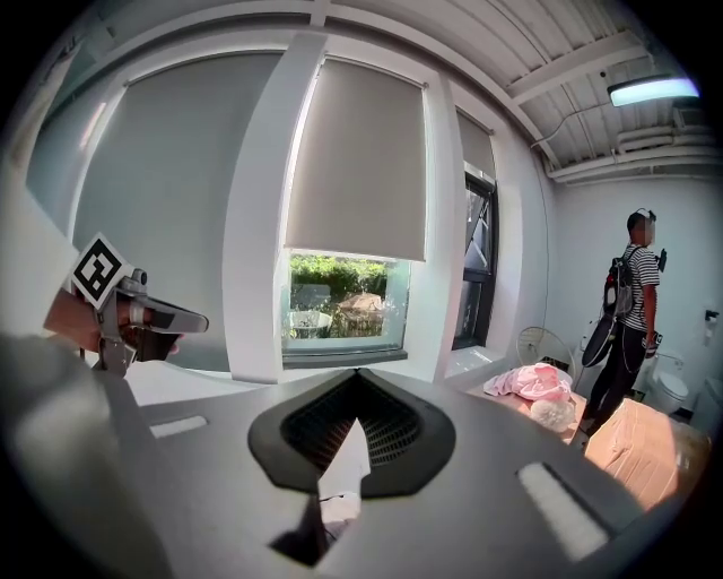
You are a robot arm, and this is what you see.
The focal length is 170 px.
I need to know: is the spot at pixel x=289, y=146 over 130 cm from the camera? No
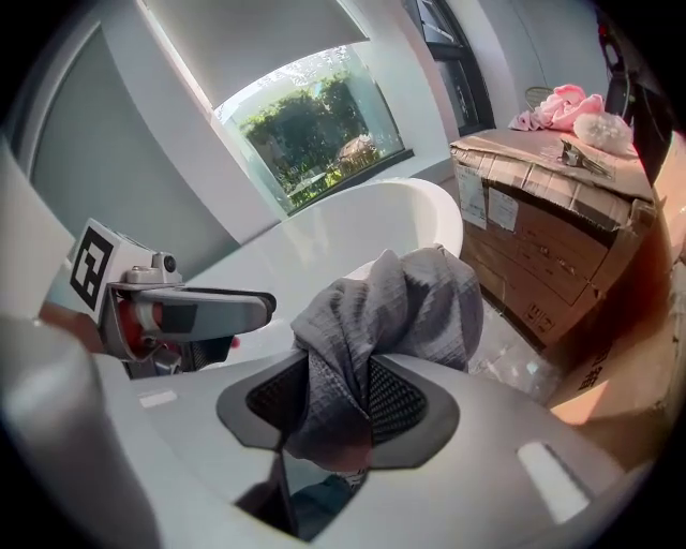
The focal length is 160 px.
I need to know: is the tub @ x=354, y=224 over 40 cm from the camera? Yes
